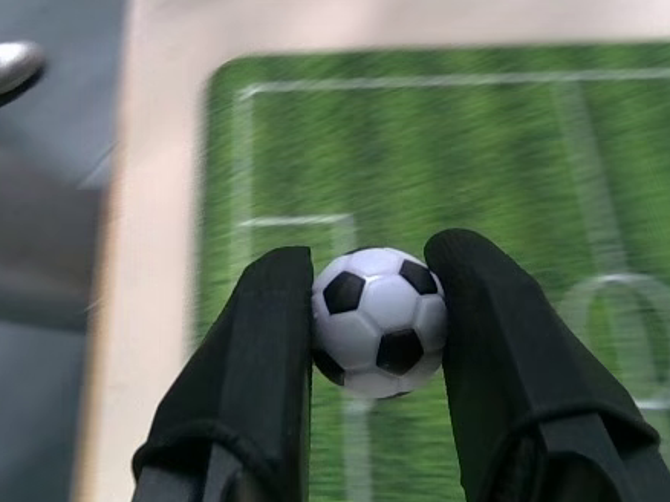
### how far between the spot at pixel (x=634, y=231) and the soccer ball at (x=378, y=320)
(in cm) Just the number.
12.5

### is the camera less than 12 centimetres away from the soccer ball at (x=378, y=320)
Yes

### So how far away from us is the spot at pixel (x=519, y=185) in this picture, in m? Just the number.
0.183

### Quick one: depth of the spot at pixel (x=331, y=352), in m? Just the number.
0.086

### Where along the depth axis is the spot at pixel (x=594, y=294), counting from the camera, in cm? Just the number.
17.1

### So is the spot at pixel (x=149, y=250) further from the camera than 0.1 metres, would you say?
Yes

